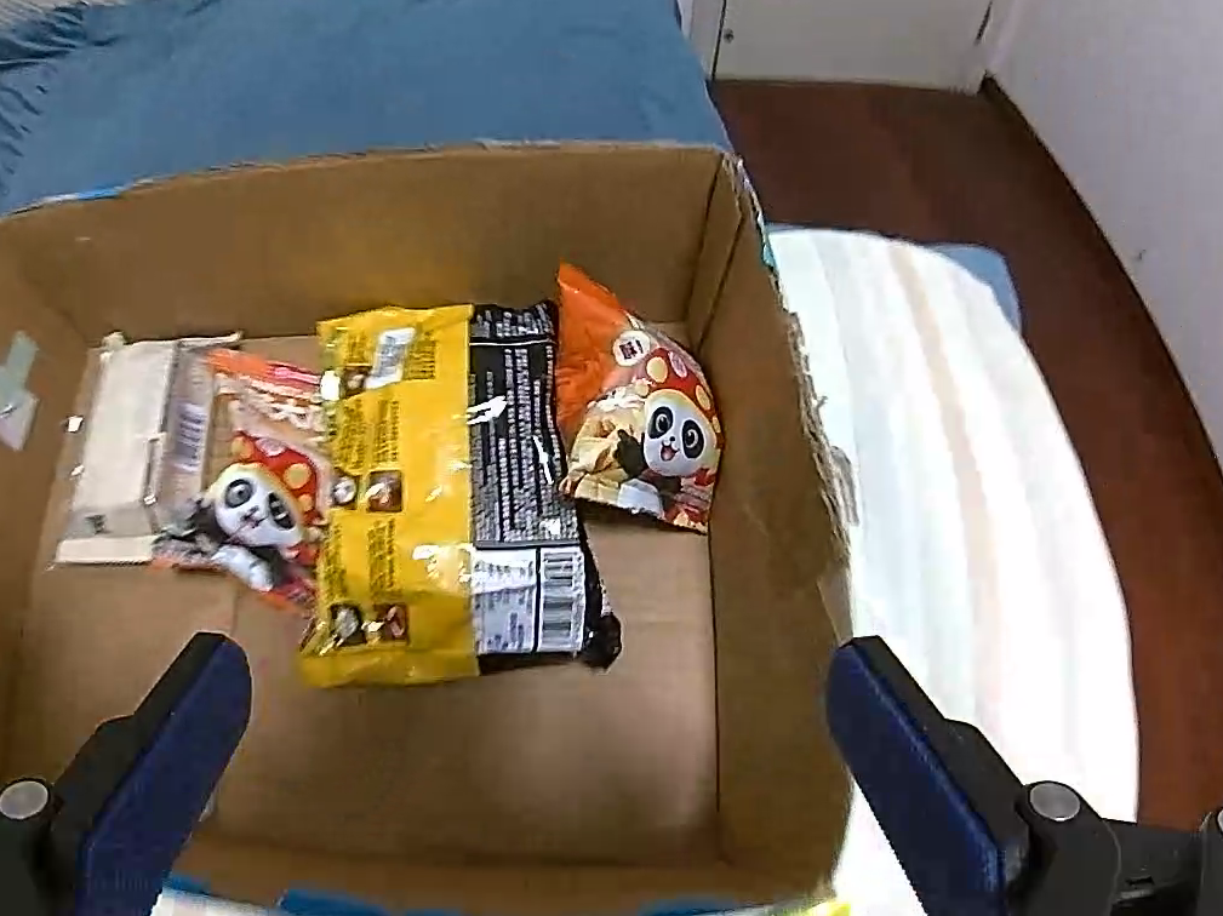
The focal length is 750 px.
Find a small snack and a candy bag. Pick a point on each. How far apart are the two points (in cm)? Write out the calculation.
Small snack: pixel (632, 394), depth ≈ 28.3 cm
Candy bag: pixel (456, 564), depth ≈ 28.1 cm
Offset across the image ≈ 9.3 cm
Depth offset = 28.3 - 28.1 = 0.2 cm
Straight-line distance = sqrt(offset across the image^2 + depth offset^2) = sqrt(9.3^2 + 0.2^2) = 9.3 cm
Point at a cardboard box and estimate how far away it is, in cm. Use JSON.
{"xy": [685, 777], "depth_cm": 27.5}
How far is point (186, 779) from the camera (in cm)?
8.8
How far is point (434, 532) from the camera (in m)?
0.28
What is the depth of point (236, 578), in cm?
32.0
